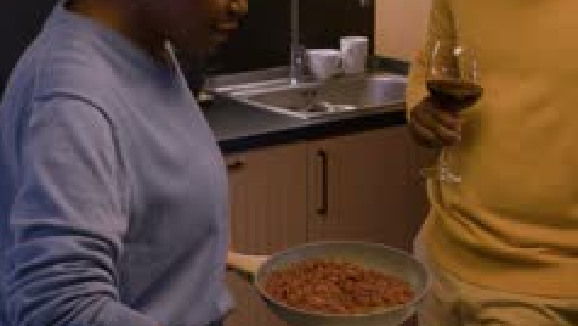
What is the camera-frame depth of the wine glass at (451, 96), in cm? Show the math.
Edges: (454, 44), (454, 184)
Actual size parallel to the image plane ≈ 23.1 cm
Size in pixels = 184 - 44 = 140 px
Focal length ≈ 1240 px
Distance = focal length · actual size / size in pixels = 1240 · 23.1 / 140 = 204.6 cm
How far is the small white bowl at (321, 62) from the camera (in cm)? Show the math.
Edges: (306, 64), (341, 64)
Actual size parallel to the image plane ≈ 11.0 cm
Size in pixels = 341 - 306 = 35 px
Distance = focal length · actual size / size in pixels = 1240 · 11.0 / 35 = 389.7 cm
